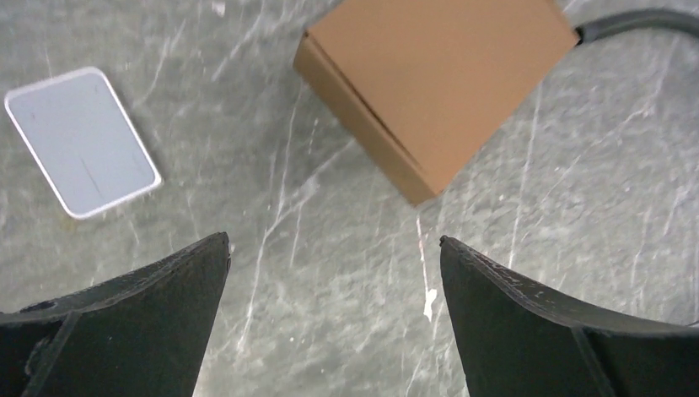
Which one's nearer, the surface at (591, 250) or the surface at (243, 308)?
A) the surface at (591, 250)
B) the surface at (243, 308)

B) the surface at (243, 308)

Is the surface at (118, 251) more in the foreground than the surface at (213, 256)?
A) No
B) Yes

A) No

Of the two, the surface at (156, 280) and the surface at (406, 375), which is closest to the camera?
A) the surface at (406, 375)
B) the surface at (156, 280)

B) the surface at (156, 280)

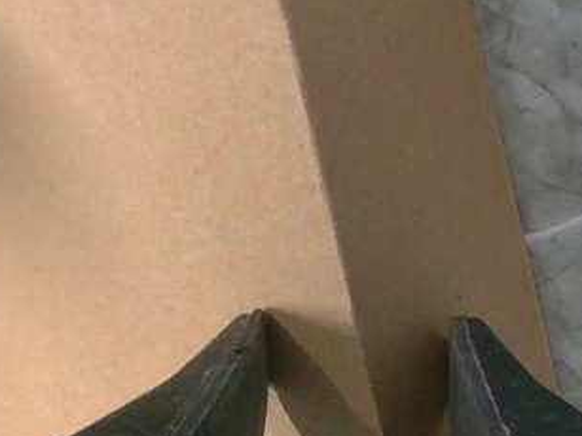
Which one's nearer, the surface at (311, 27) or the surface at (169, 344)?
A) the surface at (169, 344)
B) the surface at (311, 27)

B) the surface at (311, 27)

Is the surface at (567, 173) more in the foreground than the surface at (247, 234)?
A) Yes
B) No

B) No

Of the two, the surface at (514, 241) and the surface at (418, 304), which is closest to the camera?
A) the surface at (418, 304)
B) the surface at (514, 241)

A) the surface at (418, 304)

